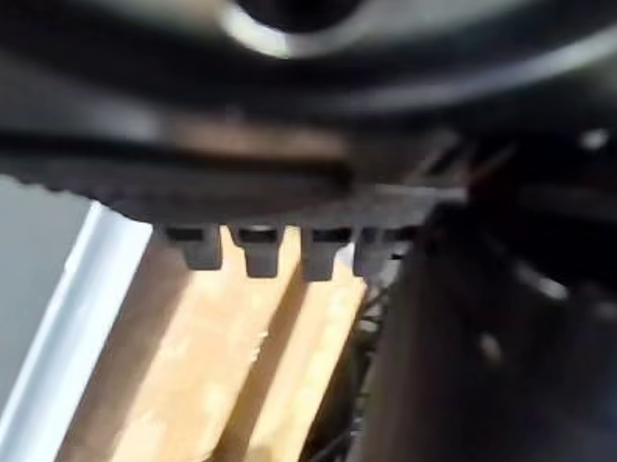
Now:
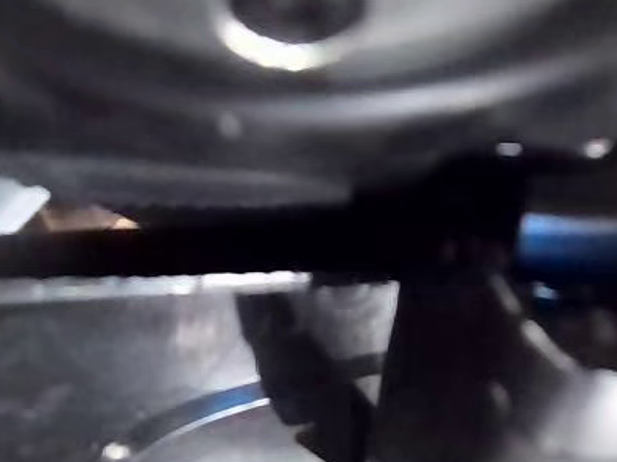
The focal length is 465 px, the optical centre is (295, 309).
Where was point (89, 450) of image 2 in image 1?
out of view
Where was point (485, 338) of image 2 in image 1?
on the gripper
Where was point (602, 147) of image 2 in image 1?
on the gripper
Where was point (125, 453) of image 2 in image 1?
out of view
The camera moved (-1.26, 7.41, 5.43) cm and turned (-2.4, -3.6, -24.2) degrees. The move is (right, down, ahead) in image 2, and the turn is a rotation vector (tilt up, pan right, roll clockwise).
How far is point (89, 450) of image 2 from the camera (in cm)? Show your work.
Match in image 1: out of view, so can't triangulate
Depth: about 12.8 cm
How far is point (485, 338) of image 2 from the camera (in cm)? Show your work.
Match in image 1: it moves with the camera, so can't triangulate
Depth: about 4.5 cm
